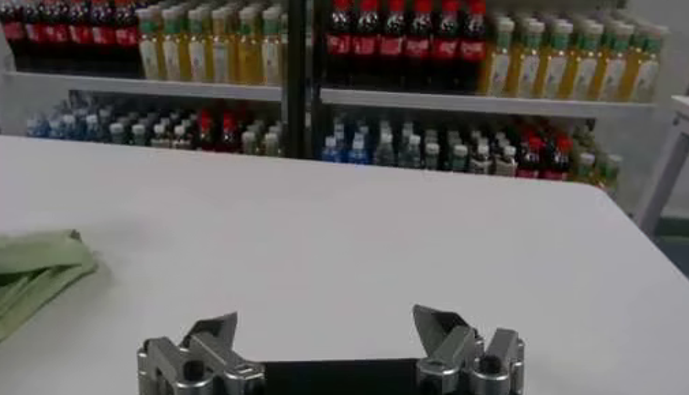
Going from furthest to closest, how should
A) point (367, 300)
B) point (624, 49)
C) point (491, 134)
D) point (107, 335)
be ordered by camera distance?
point (491, 134) → point (624, 49) → point (367, 300) → point (107, 335)

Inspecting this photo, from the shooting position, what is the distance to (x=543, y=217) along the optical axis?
52.7 centimetres

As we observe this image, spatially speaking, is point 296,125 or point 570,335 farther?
point 296,125

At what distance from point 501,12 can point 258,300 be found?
1.190m

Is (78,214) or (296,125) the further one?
(296,125)

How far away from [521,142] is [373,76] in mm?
476

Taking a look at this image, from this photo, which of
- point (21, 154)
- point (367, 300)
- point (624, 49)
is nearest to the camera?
point (367, 300)

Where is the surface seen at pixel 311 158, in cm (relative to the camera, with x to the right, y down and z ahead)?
(-9.7, -11.2, 132.0)

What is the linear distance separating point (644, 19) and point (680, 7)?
0.346 feet

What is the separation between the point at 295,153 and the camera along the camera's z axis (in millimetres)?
1298

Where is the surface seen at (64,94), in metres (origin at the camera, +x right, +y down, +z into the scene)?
(-1.046, -0.386, 1.641)

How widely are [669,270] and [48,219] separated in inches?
24.84

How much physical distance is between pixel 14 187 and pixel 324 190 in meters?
0.375

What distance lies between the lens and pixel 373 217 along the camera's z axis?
0.506m

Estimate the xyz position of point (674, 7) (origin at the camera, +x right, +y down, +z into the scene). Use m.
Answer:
(0.840, -0.483, 1.233)

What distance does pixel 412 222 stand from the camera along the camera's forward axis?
0.502 m

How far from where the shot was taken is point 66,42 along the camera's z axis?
1.302 meters

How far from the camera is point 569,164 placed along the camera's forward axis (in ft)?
4.350

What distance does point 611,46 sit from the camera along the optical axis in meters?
1.213

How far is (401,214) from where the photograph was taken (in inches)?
20.32

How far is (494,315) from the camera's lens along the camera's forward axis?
374 millimetres

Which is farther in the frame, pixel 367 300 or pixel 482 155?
pixel 482 155

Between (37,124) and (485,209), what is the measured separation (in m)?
1.477
